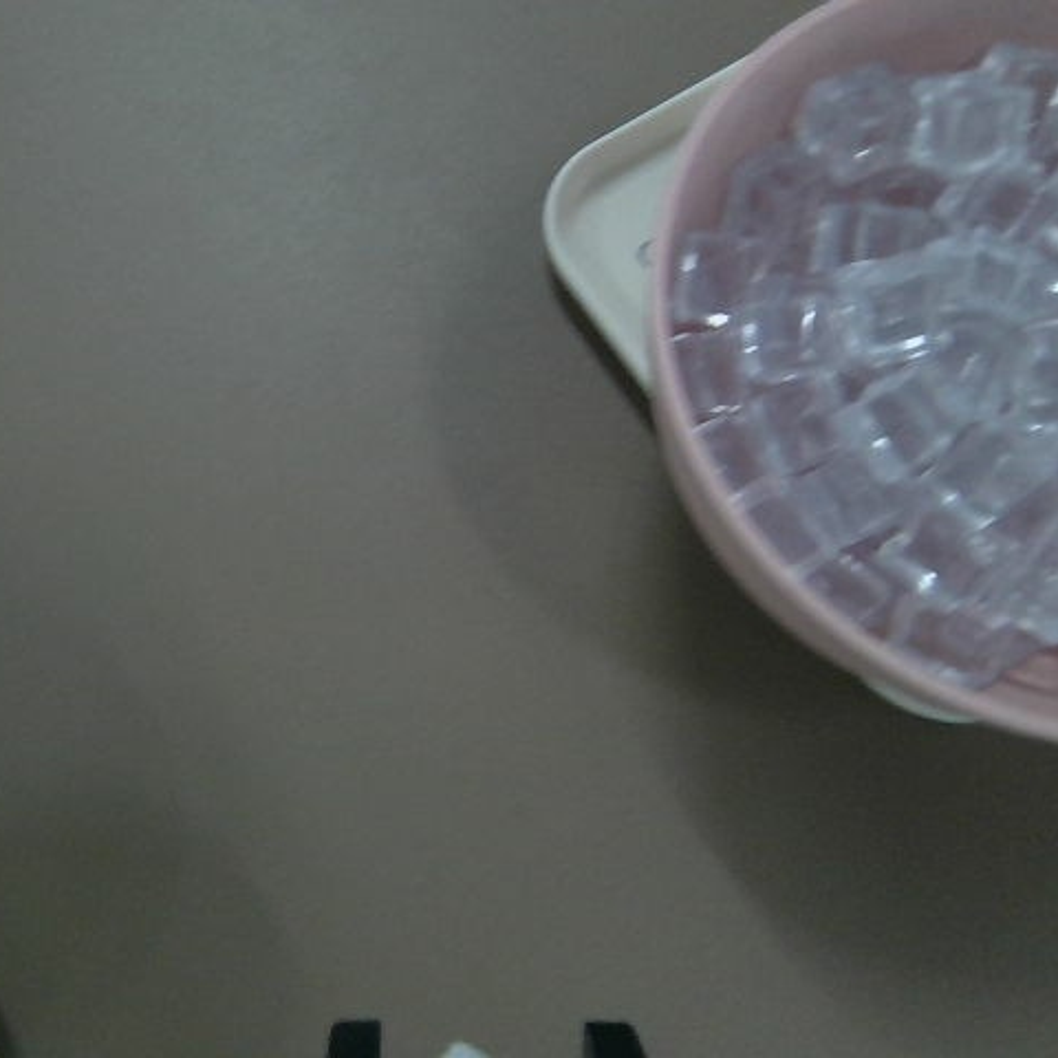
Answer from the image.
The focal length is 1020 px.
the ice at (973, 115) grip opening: 28 mm.
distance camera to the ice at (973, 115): 274 mm.
